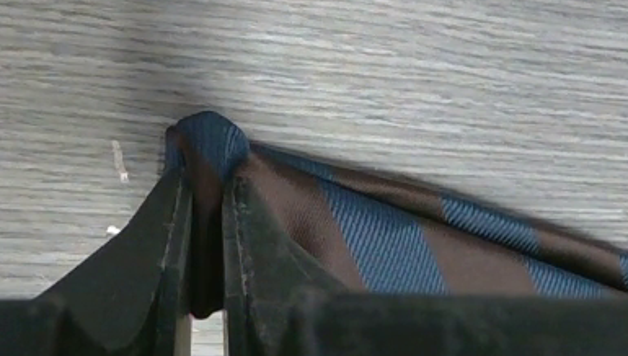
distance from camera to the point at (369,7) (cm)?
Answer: 15.7 cm
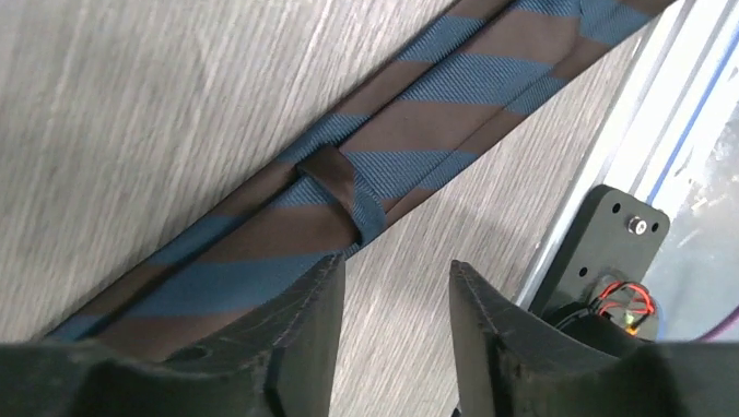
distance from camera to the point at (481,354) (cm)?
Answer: 8.4 cm
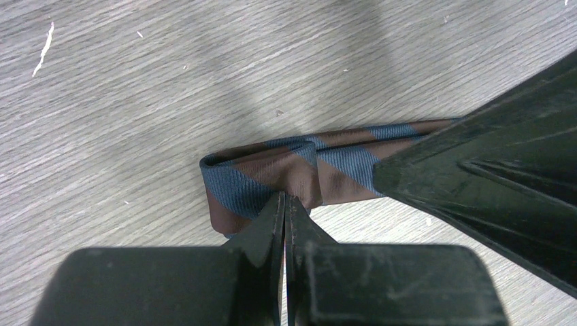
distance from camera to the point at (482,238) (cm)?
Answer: 9.7 cm
